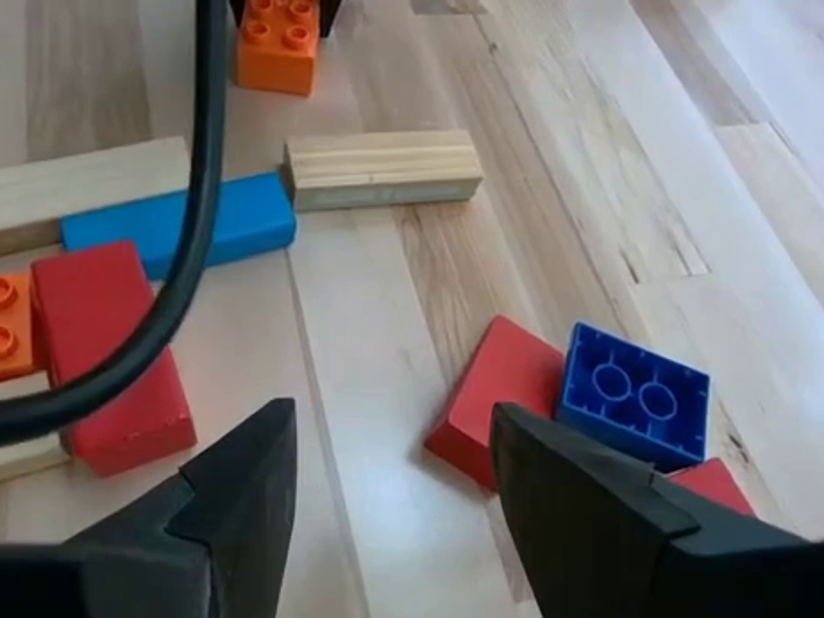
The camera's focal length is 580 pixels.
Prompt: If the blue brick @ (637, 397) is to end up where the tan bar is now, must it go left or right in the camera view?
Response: left

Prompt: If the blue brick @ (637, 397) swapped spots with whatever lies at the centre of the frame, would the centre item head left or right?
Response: right

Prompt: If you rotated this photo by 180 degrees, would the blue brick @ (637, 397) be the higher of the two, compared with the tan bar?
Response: yes

